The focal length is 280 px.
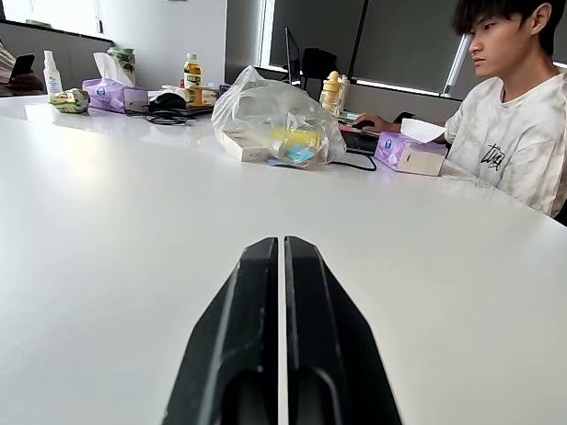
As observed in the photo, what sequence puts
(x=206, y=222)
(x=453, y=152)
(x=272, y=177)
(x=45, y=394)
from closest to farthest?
(x=45, y=394) → (x=206, y=222) → (x=272, y=177) → (x=453, y=152)

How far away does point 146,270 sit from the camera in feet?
0.658

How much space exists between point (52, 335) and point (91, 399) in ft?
0.154

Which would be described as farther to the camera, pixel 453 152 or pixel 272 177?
pixel 453 152

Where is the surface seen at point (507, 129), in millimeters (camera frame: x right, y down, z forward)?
(535, -198, 674)

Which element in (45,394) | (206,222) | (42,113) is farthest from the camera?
(42,113)

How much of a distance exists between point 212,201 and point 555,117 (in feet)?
2.376

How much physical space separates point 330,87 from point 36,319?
45.71 inches

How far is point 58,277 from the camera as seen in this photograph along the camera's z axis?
0.593 feet

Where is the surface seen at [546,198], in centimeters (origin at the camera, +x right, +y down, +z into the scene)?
(56.0, -3.0, 59.1)

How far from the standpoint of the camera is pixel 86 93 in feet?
2.325

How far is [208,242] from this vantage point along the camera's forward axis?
252 millimetres

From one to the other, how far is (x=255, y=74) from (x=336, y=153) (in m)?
0.217

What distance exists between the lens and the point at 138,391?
125 mm

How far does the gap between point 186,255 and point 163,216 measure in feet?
0.252

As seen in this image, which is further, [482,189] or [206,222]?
[482,189]

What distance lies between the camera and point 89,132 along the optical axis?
1.758 feet

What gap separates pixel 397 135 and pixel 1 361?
2.362 ft

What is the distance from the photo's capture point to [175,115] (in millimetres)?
799

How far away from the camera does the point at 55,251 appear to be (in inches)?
8.08

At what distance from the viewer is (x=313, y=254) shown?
8.3cm

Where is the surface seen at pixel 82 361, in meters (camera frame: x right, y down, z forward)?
(-0.098, 0.073, 0.133)

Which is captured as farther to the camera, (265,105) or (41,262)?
(265,105)
